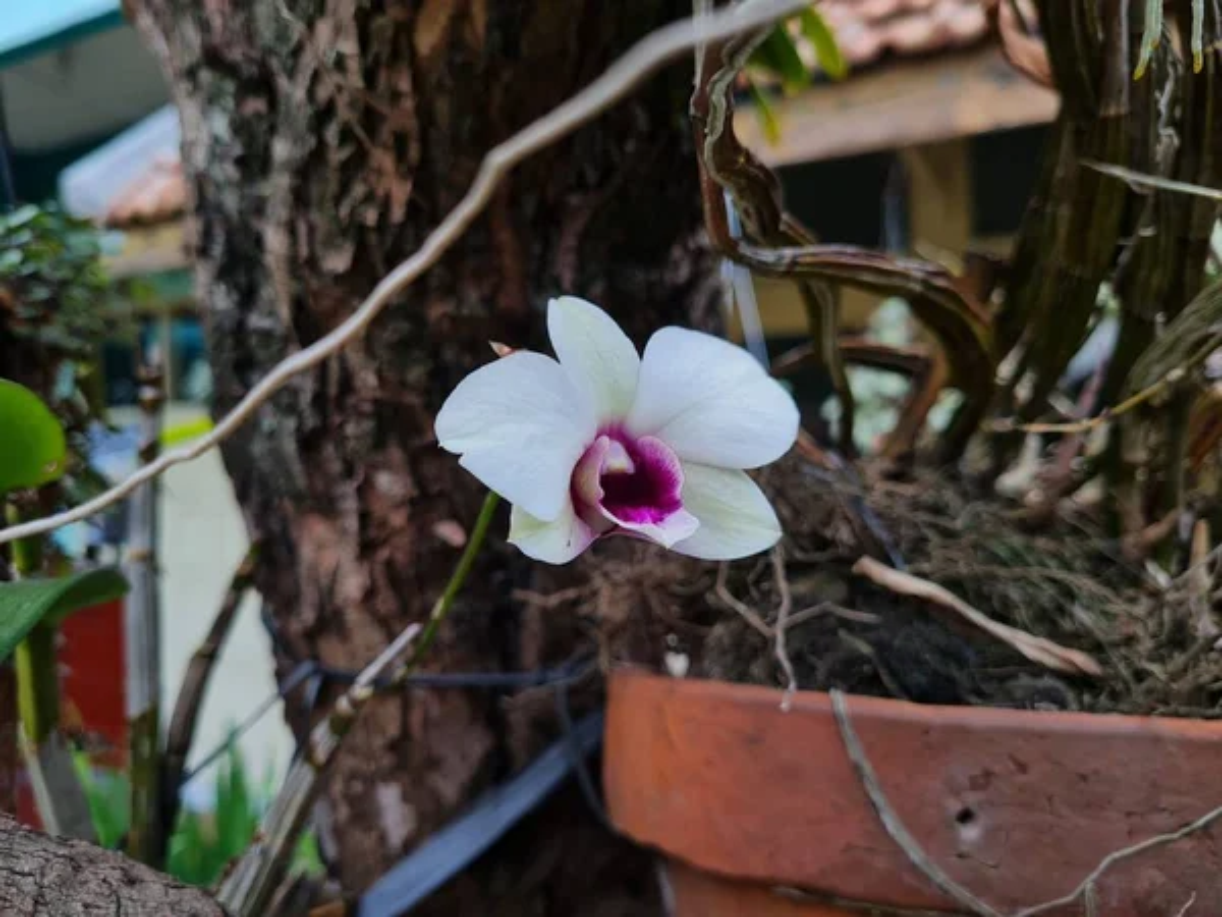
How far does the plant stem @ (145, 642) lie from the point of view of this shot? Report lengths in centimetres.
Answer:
39.3 cm
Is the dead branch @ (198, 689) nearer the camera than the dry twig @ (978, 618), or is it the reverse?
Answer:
the dry twig
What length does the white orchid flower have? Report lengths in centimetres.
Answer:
6.0 cm
